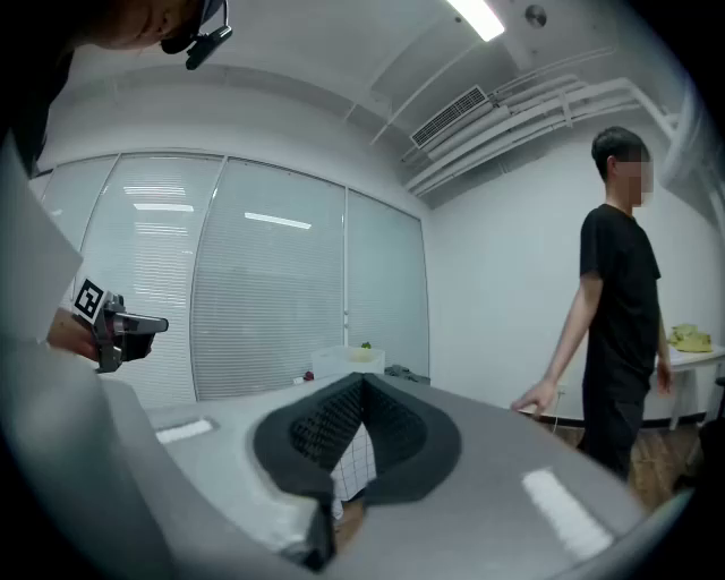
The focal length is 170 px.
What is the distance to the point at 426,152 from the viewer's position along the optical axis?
1.654 m

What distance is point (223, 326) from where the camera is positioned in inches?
34.82

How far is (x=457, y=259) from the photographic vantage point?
1976 millimetres

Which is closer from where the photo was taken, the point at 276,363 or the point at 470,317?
the point at 276,363

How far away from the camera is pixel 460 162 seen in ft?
5.204

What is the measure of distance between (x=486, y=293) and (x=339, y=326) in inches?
62.96

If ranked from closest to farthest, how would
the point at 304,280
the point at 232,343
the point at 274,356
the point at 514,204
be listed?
the point at 232,343, the point at 274,356, the point at 304,280, the point at 514,204

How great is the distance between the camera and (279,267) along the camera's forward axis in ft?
3.726

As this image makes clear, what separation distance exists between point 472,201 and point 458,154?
622 mm

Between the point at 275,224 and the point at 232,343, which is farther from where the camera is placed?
the point at 275,224

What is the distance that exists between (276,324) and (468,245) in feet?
7.146

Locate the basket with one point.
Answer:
(352, 360)

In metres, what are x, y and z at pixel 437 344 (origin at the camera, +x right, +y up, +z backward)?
(0.938, -0.719, -1.993)

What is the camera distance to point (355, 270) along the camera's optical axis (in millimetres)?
1486

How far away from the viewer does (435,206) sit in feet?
7.585

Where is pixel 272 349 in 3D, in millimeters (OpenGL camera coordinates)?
(-612, -415, -1037)

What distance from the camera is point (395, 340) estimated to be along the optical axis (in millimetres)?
1646

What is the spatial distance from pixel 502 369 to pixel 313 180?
103.53 inches
